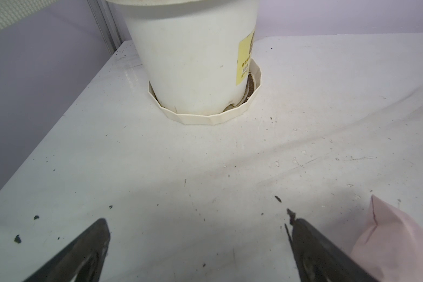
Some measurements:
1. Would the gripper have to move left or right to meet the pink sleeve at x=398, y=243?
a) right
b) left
a
